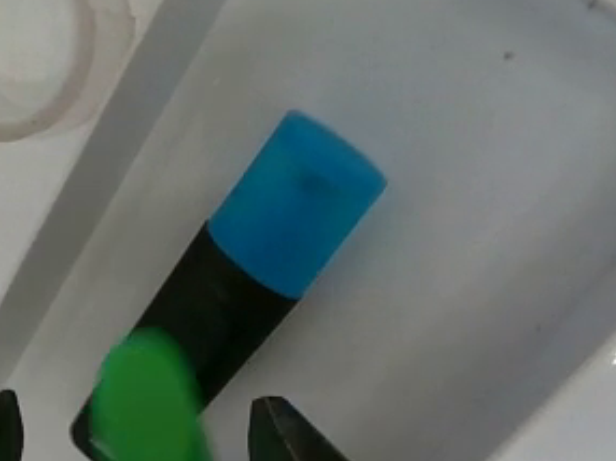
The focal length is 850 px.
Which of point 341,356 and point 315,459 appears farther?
point 341,356

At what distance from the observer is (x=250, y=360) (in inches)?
8.20

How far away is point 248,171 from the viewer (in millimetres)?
184

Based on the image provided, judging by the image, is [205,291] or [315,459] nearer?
[315,459]

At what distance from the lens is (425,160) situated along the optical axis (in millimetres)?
187

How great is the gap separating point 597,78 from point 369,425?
89 millimetres

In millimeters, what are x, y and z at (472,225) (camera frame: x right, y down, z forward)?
(34, -1, 187)

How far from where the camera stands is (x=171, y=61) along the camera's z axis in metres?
0.187

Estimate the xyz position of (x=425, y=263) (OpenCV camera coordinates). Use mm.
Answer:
(25, 8, 192)

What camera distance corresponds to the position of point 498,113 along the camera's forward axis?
7.15 inches

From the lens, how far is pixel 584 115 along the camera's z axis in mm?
177

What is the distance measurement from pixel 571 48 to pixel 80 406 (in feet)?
0.483

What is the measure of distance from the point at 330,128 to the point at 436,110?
0.073ft

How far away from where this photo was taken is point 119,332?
0.710 ft

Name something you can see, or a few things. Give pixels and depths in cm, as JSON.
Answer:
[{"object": "green-capped marker", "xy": [160, 429], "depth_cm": 19.3}, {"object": "blue-capped marker", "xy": [276, 225], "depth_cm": 18.2}]

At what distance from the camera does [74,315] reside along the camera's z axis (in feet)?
0.718

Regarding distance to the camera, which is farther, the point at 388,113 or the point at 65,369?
the point at 65,369
